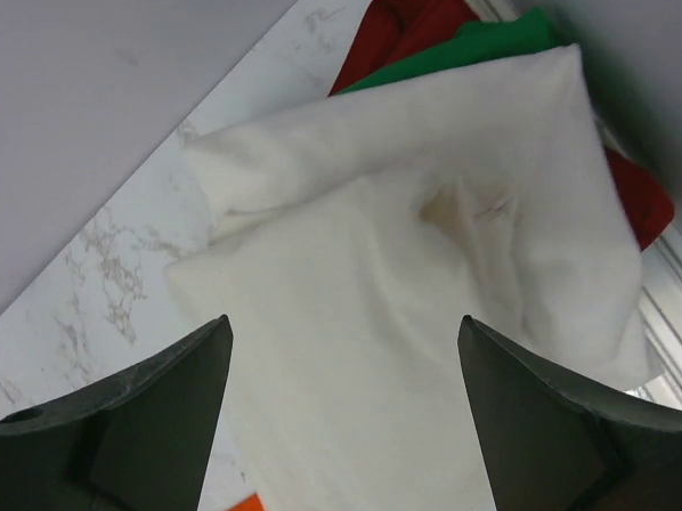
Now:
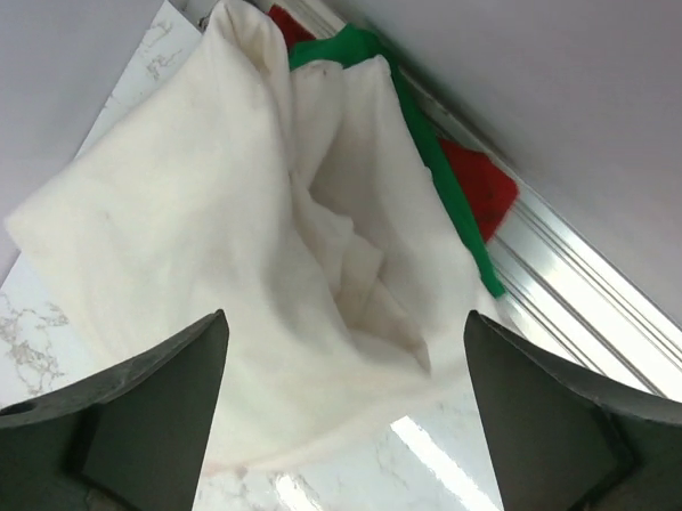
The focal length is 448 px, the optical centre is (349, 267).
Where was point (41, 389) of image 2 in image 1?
[121, 306]
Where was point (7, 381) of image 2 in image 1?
[91, 290]
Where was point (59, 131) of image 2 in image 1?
[207, 63]
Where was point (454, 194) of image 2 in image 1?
hidden
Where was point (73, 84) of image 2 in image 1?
[235, 20]
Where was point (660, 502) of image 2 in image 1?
on the gripper
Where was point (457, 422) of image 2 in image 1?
hidden
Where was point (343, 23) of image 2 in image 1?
[520, 11]
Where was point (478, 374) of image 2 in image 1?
on the gripper
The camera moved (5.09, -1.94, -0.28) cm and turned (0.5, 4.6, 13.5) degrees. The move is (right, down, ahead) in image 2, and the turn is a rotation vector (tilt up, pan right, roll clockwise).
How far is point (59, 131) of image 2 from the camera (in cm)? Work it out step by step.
Same point in image 1: (207, 63)
Lens distortion: small
With the camera's turn undone = (207, 63) rotated by (-0.5, -4.6, -13.5) degrees = (122, 105)
Disparity in x = 122 - 59 = 63 px
Pixels from centre = 122 - 349 = -227 px
Depth = (focal length × move right - pixels from centre × move ahead) / disparity = (448 × 5.09 - (-227) × (-0.28)) / 63 = (2280.32 - 63.56) / 63 = 2216.76 / 63 = 35.2 cm
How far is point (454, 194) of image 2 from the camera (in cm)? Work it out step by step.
Same point in image 1: hidden, so can't triangulate
Depth by eye ≈ 25.8 cm
